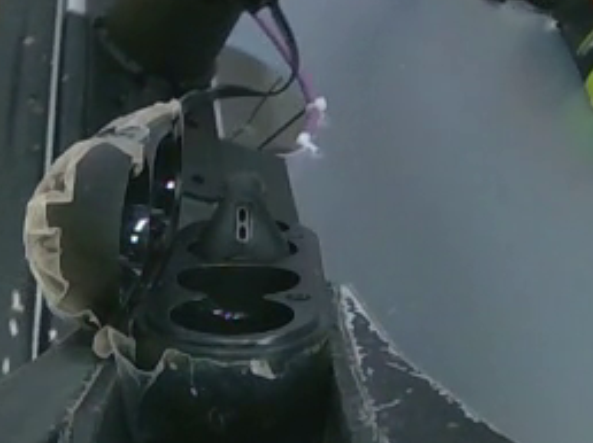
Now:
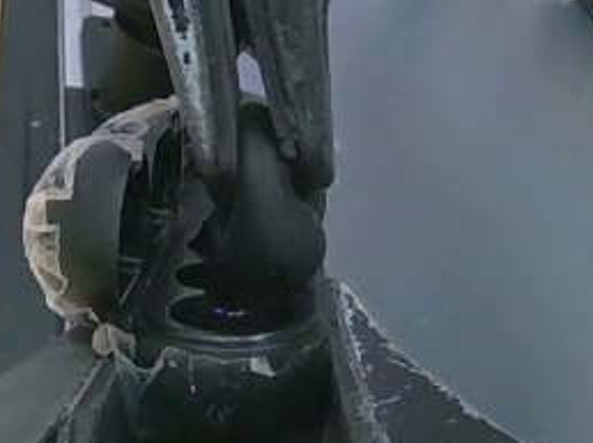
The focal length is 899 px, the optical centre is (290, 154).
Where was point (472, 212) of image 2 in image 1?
[444, 213]
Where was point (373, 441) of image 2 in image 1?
on the gripper
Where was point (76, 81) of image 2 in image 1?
[79, 6]
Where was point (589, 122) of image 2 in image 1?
[559, 149]
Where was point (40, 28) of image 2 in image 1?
out of view
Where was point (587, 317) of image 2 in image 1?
[538, 335]
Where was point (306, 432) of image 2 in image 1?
on the gripper
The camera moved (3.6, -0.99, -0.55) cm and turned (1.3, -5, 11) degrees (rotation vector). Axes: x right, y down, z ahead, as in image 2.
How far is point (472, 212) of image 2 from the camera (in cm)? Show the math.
Match in image 1: (444, 213)
Lens distortion: small
Without the rotation = (444, 213) rotated by (-1.3, 5, -11) degrees = (537, 196)
Parallax in x = 537 - 472 = 65 px
Pixels from centre = 537 - 290 = 247 px
Depth = (focal length * move right - pixels from centre * move ahead) / parallax = (899 * 3.6 - 247 * (-0.55)) / 65 = (3236.4 - (-135.85)) / 65 = 3372.25 / 65 = 51.9 cm
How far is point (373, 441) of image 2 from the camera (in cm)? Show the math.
Match in image 1: it moves with the camera, so can't triangulate
Depth: about 8.1 cm
